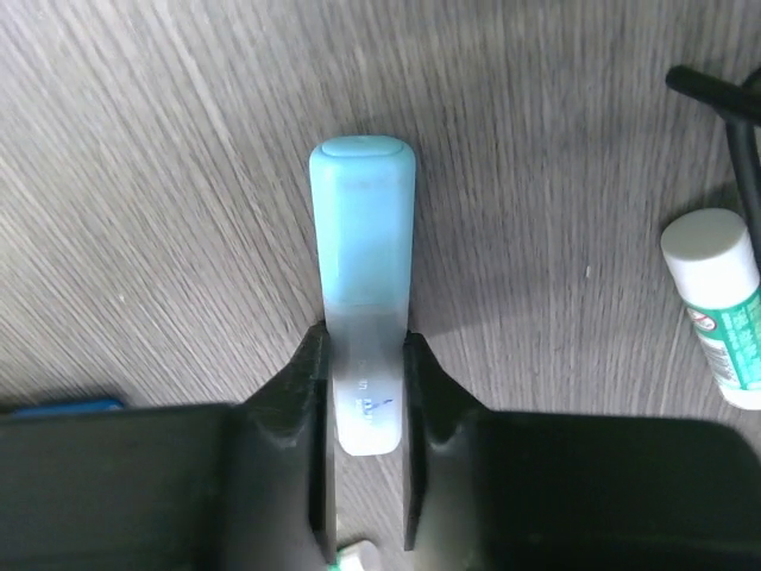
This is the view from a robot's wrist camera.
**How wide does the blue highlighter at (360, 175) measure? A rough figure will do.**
Around 0.02 meters.

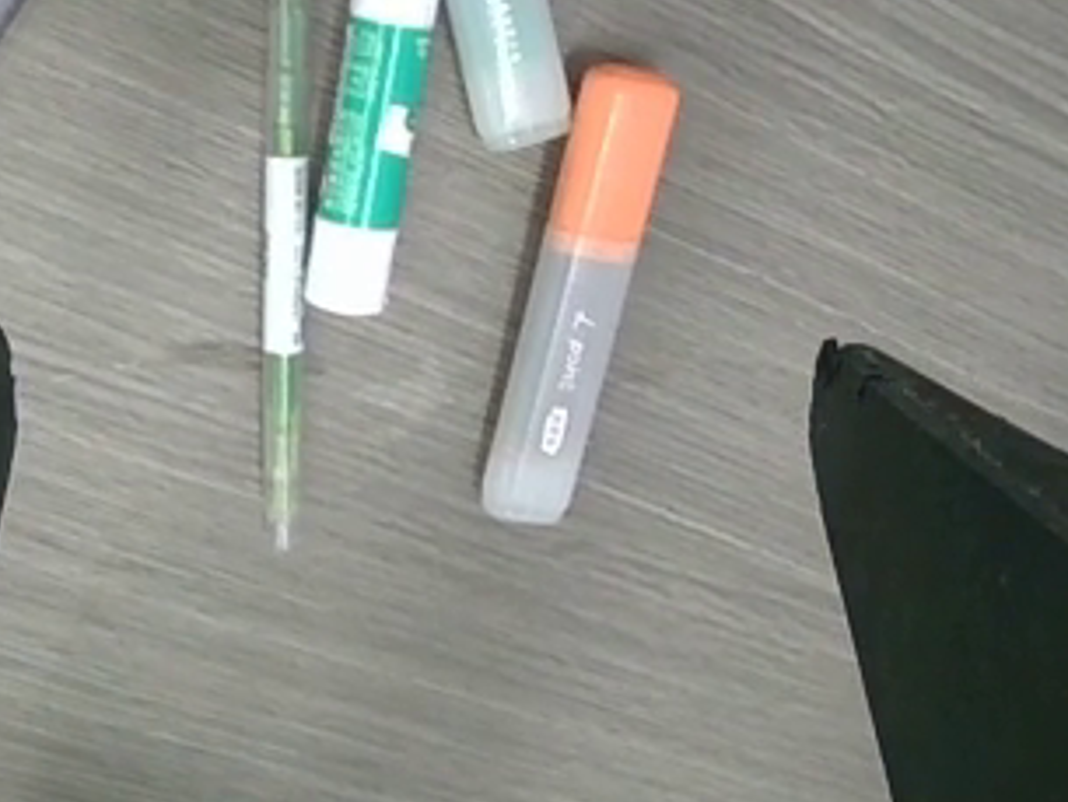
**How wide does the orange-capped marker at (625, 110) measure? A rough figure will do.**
Around 0.02 meters.

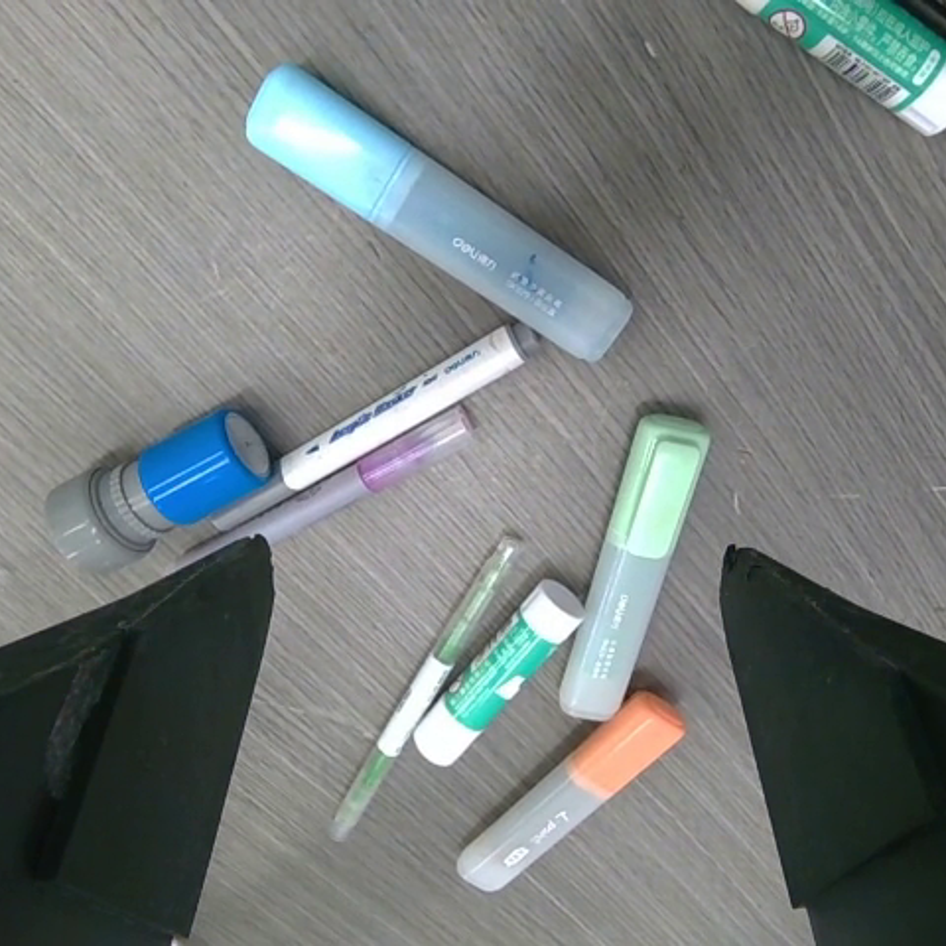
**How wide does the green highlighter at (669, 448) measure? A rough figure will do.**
Around 0.02 meters.

